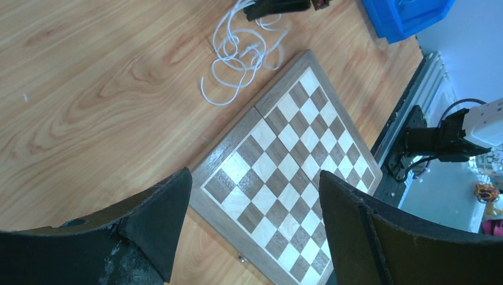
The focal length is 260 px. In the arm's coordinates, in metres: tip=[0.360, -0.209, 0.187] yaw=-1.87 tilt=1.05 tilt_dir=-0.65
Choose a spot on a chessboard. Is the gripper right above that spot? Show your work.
Chessboard: pixel (292, 138)
Where the gripper would land: (175, 167)
Gap right in the picture ≈ 0.160 m
Gap up in the picture ≈ 0.042 m
Picture right, in the arm's axes = (cos(yaw), sin(yaw)) = (cos(-1.87), sin(-1.87)) = (-0.295, -0.956)
Picture up, in the arm's axes = (-sin(yaw), cos(yaw)) = (0.956, -0.295)
Move = gap right · picture right + gap up · picture up = 0.160 · (-0.295, -0.956) + 0.042 · (0.956, -0.295) = (-0.007, -0.165) m
Goal = tip + move = (0.360, -0.209) + (-0.007, -0.165) = (0.353, -0.374) m
Distance to move = √((-0.007)² + (-0.165)²) = 0.165 m
Lined up (within 0.02 m)? 0.165 ≥ 0.02, so no
